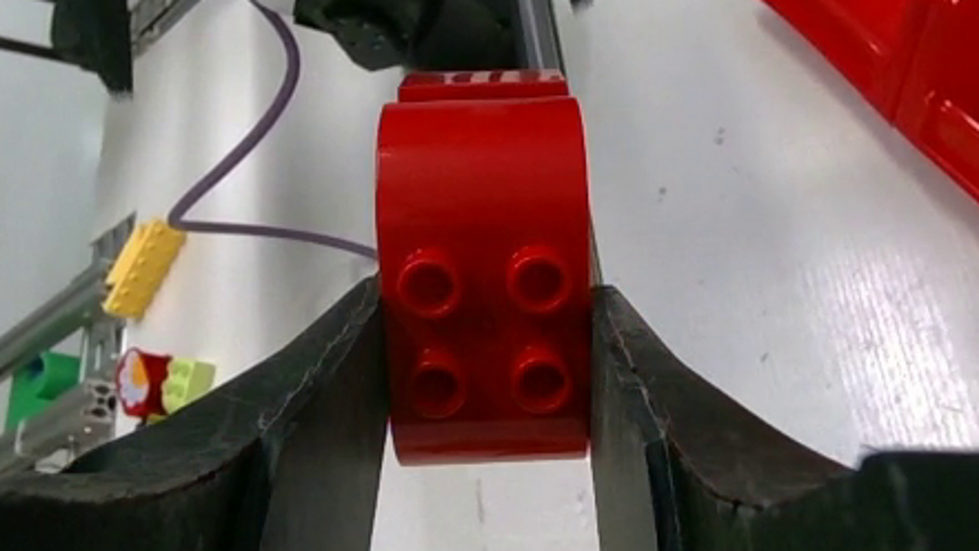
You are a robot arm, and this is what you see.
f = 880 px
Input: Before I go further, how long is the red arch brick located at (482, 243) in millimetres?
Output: 69 mm
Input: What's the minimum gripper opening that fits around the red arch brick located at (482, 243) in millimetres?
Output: 32 mm
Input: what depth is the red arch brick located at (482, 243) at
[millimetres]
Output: 133 mm
